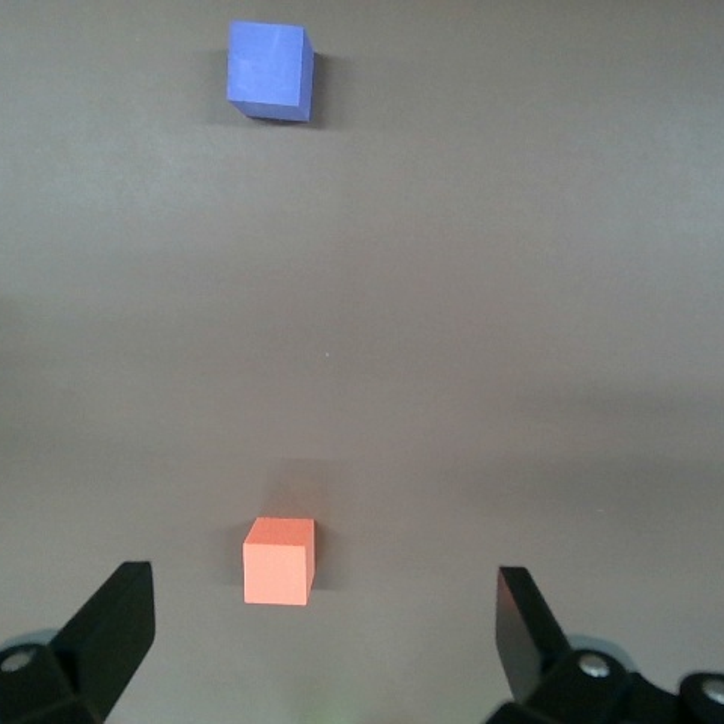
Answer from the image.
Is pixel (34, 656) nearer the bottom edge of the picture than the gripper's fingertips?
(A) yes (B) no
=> (A)
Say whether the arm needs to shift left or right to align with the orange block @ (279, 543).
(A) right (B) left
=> (B)
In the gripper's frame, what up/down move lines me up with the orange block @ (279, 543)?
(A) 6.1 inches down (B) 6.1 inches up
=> (A)
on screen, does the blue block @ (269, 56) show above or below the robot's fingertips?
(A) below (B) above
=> (B)
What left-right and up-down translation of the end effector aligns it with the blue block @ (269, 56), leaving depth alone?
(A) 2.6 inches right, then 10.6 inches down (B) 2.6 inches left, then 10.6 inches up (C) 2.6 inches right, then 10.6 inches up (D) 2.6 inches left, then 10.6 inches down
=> (B)
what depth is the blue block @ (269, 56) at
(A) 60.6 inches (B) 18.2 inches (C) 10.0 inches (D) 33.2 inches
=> (B)
